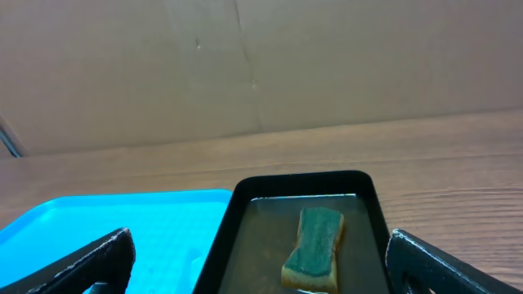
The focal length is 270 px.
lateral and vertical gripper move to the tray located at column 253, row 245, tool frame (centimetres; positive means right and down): -0.8, 17.6
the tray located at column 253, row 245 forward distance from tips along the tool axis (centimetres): 17.4
